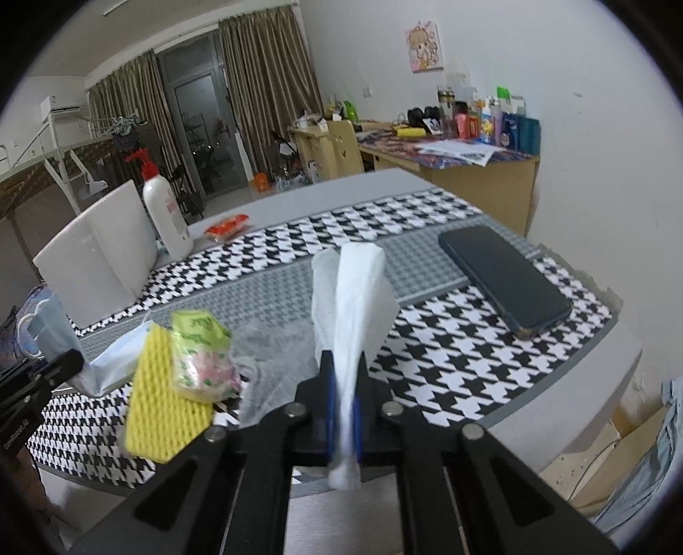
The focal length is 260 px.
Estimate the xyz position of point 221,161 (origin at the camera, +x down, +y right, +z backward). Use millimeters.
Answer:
(-1897, -1770, -3201)

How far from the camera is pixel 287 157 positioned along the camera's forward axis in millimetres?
2740

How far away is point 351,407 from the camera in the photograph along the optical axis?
0.089 meters

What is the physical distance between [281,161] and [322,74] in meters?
1.309

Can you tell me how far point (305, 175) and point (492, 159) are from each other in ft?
6.833

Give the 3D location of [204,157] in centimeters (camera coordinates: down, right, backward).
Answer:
(-194.9, -201.0, -307.9)

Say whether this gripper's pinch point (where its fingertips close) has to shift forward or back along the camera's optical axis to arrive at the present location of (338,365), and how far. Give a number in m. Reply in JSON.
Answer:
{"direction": "back", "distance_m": 0.029}

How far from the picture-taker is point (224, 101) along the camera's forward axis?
8.762 ft

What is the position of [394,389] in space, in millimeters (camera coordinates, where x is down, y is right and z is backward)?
(67, 35, -166)

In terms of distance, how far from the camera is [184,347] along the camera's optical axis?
0.550 ft

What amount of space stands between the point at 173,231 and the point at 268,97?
139.75 inches

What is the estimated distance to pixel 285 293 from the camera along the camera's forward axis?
0.861 feet

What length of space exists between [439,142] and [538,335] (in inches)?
32.87

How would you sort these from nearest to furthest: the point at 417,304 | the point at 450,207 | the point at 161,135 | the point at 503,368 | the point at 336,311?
the point at 336,311 → the point at 503,368 → the point at 417,304 → the point at 450,207 → the point at 161,135

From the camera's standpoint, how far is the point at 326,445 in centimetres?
6.7

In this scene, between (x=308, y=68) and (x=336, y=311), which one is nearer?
(x=336, y=311)

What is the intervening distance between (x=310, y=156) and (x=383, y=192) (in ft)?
7.430

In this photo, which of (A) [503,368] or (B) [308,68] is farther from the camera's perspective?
(B) [308,68]

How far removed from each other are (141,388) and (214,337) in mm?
75

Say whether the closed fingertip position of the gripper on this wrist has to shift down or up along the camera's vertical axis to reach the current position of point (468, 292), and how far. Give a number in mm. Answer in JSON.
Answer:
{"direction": "up", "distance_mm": 35}

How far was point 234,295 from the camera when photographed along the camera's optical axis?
27.4 cm

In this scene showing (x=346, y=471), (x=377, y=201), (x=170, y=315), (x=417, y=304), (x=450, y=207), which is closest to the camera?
(x=346, y=471)

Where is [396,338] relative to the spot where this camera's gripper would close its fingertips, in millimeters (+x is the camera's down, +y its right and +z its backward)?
(1, 42, -70)

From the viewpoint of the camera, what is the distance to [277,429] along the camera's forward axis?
0.223 feet

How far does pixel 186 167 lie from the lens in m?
3.010

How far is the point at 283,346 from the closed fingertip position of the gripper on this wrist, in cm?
8.1

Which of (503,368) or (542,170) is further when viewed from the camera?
(542,170)
